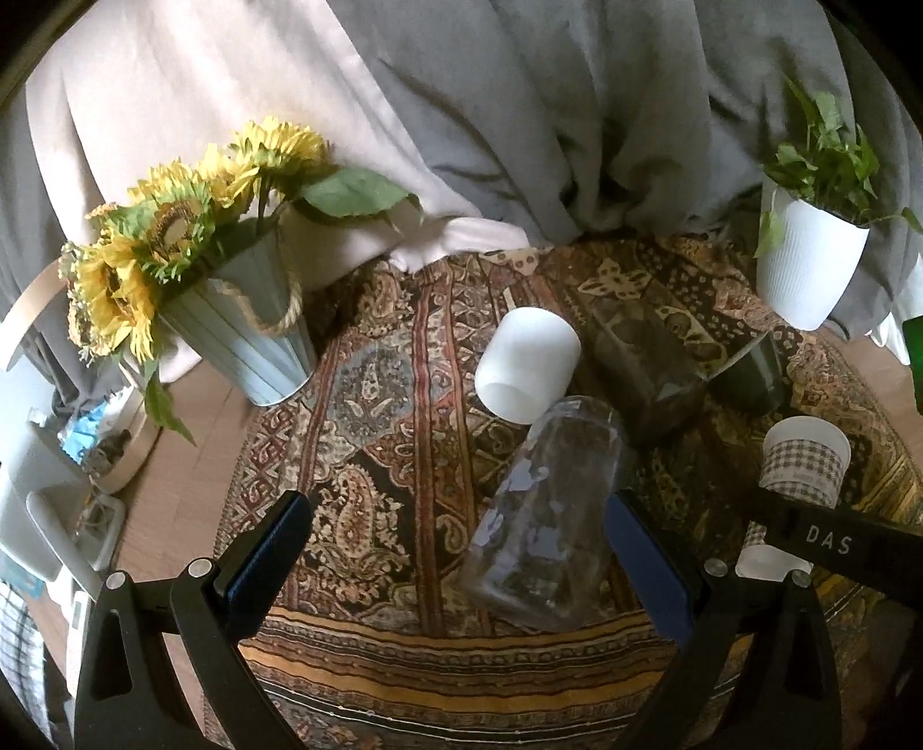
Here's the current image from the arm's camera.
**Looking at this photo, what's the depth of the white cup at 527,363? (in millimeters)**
235mm from the camera.

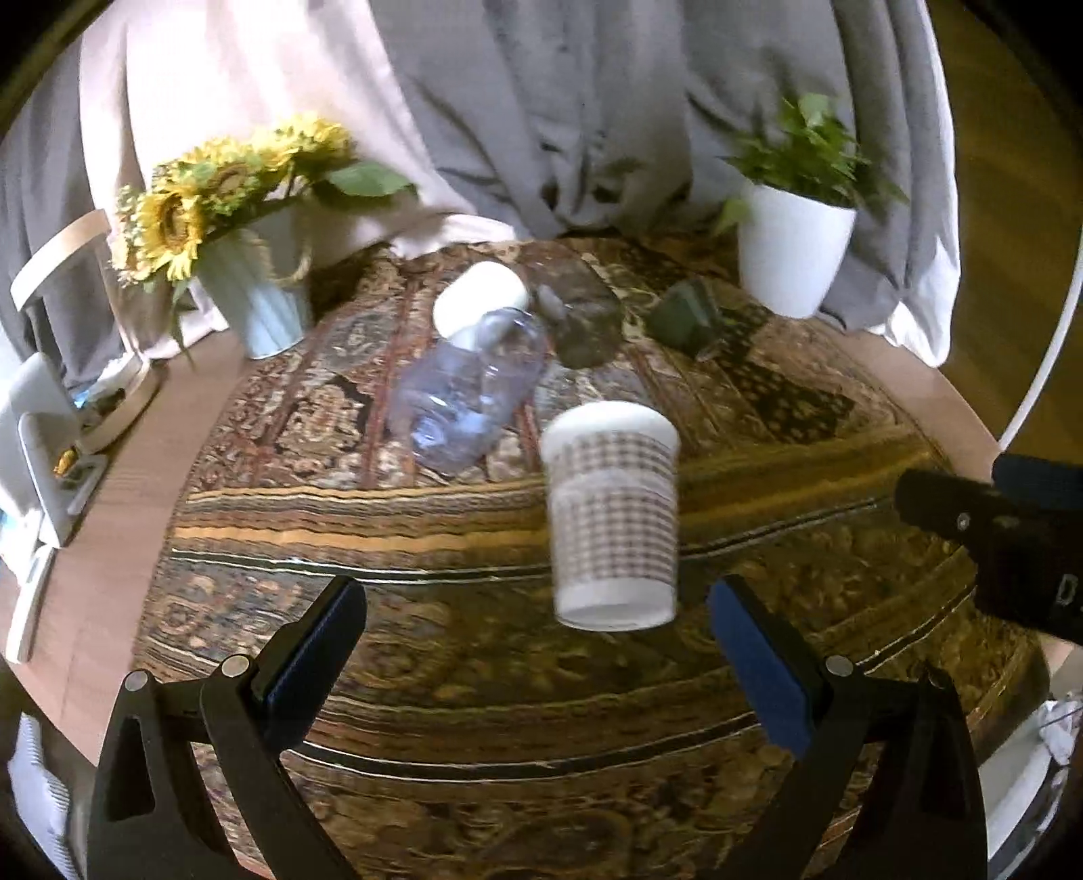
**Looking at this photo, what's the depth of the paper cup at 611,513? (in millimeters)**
175mm from the camera.

